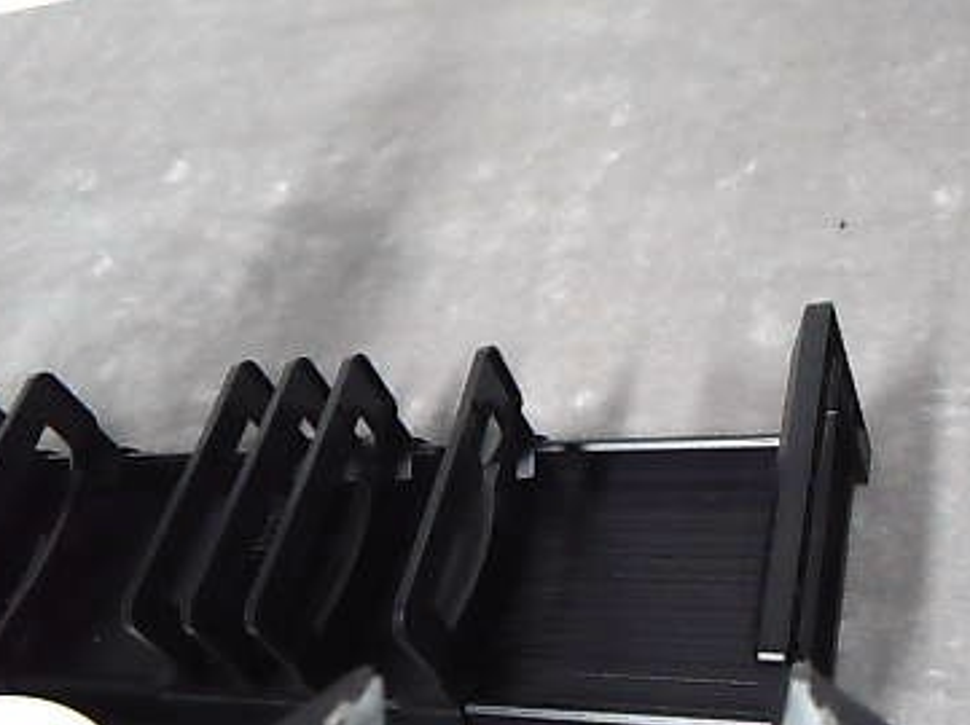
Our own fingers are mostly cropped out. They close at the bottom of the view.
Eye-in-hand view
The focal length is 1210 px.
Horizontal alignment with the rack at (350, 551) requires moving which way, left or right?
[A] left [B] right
[A] left
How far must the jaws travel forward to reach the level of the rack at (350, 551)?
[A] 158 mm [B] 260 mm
[B] 260 mm
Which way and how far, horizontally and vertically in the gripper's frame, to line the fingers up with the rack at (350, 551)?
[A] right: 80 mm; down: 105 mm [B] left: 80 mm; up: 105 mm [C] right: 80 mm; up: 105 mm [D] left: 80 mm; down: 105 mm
[D] left: 80 mm; down: 105 mm
